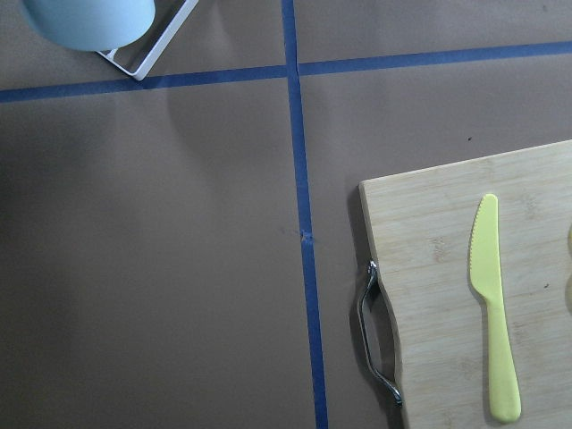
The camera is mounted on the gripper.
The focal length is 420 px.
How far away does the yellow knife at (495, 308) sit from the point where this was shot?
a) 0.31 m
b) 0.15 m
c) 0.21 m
a) 0.31 m
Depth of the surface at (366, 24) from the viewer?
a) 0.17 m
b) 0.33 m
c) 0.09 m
b) 0.33 m
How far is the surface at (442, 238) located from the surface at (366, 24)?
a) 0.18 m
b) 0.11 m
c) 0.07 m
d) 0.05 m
a) 0.18 m
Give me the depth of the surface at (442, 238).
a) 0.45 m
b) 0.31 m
b) 0.31 m
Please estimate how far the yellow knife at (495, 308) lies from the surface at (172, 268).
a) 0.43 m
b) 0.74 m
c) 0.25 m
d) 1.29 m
c) 0.25 m
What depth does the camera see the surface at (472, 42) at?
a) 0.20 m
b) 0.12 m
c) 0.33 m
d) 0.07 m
c) 0.33 m
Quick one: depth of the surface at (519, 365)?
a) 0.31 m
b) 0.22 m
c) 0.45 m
a) 0.31 m
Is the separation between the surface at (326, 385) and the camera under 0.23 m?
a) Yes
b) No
b) No
